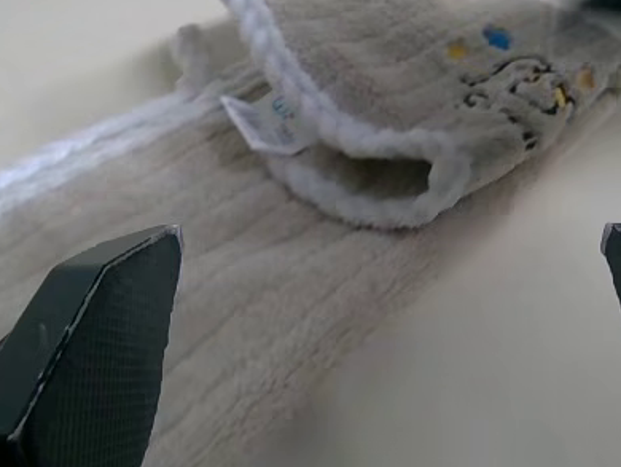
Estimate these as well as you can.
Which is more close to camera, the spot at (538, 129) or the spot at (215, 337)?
spot at (215, 337)
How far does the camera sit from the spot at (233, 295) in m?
0.162
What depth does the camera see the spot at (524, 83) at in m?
0.192
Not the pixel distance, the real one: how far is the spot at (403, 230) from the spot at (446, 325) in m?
0.034
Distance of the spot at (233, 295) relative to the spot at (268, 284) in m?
0.010
